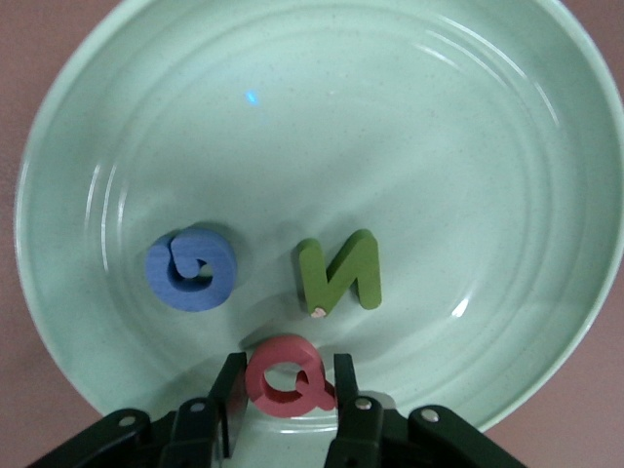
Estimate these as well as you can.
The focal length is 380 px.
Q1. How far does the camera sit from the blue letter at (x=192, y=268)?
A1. 13.3 centimetres

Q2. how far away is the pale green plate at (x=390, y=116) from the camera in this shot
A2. 12.6 centimetres

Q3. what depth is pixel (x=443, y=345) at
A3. 16.6 centimetres

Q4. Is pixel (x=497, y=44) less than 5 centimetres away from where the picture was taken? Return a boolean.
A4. false

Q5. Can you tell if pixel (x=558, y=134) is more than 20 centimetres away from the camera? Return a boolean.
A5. false

